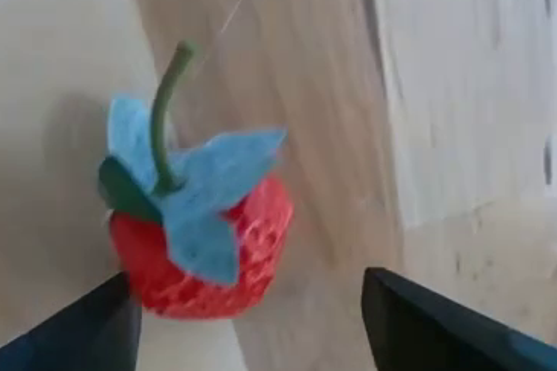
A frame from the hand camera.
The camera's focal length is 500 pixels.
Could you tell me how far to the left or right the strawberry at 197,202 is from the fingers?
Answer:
Looks like 1.2cm to the left.
